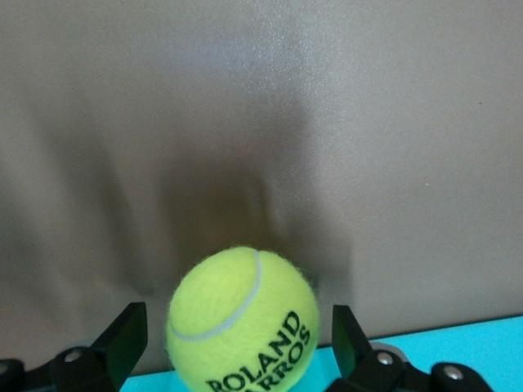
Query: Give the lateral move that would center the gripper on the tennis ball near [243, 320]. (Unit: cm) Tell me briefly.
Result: Close to 0.3 cm right.
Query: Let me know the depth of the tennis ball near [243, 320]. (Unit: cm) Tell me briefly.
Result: 11.8 cm.
